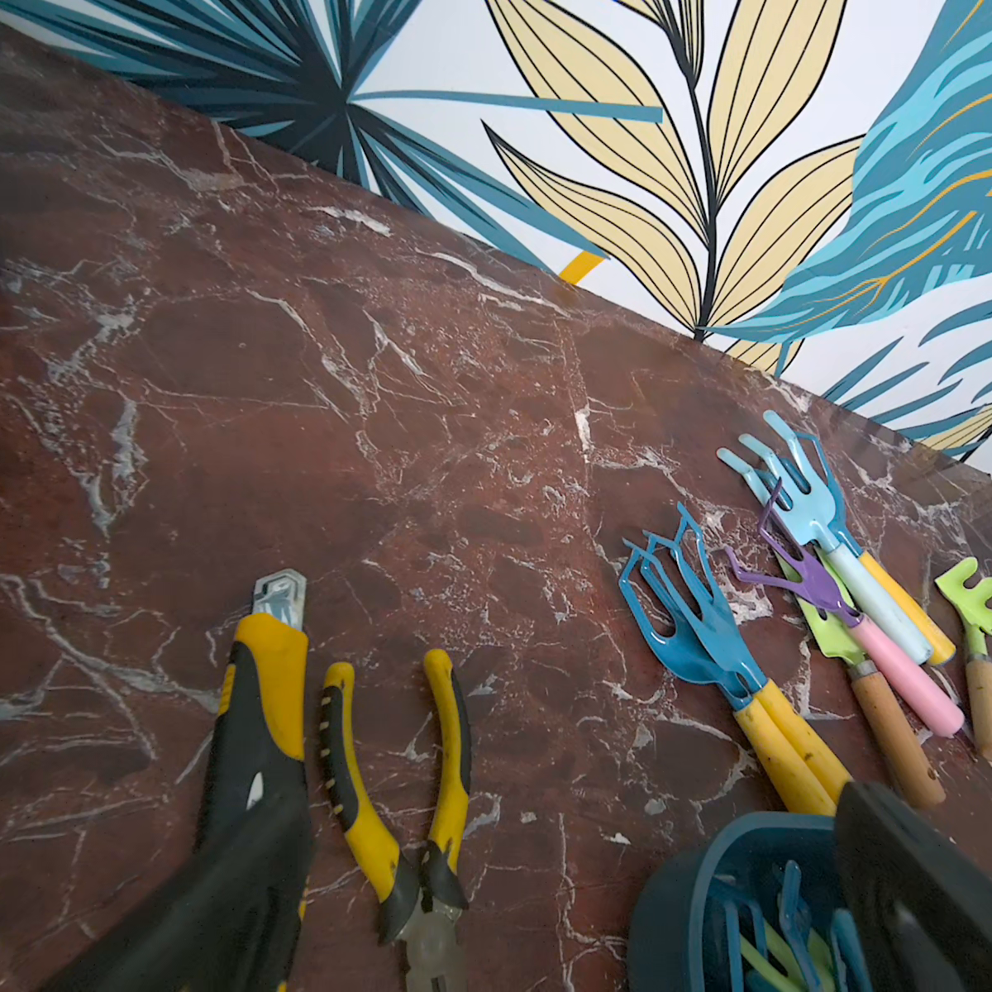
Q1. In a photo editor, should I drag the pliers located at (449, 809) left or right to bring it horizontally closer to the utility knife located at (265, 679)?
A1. left

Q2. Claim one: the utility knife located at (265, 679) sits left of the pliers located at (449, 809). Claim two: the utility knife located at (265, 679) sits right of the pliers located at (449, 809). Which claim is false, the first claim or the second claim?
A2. the second claim

